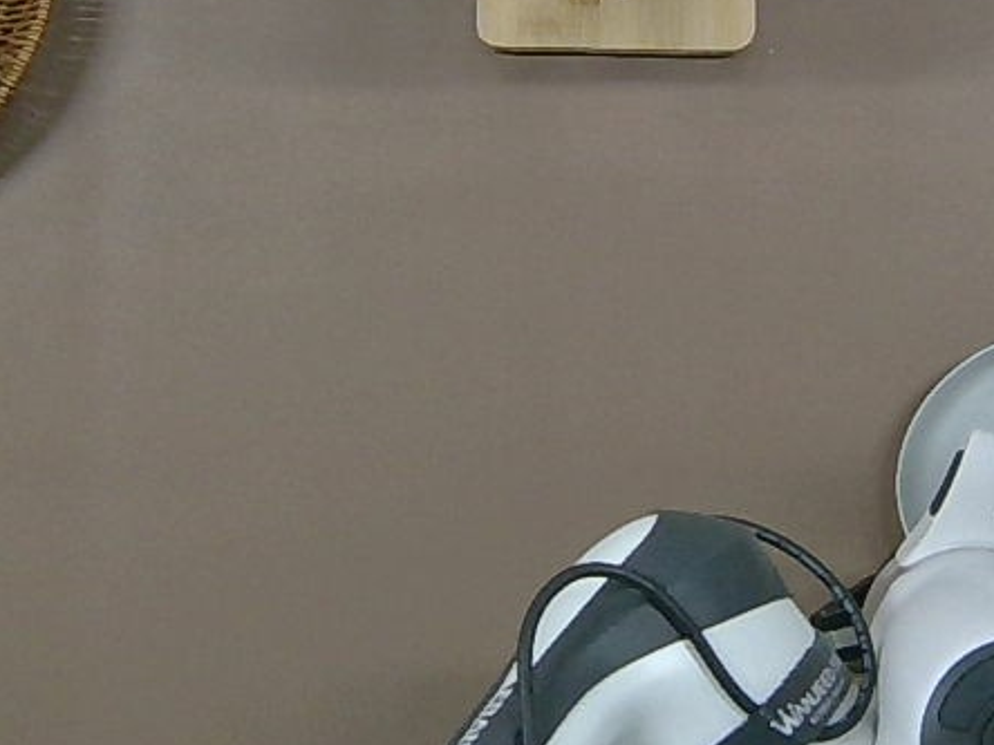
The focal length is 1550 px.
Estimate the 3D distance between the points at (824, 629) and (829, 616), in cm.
0.7
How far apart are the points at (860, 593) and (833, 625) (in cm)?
2.8
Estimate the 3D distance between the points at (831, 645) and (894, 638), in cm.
21.7
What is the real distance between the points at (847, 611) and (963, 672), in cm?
27.5
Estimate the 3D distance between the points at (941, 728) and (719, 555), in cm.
10.0
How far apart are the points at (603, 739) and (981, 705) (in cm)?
12.4
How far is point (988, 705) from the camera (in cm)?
49.3
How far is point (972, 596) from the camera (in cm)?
53.6
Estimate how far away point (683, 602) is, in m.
0.536
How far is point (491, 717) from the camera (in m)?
0.509
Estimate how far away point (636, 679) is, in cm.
52.4
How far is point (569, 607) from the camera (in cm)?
54.7
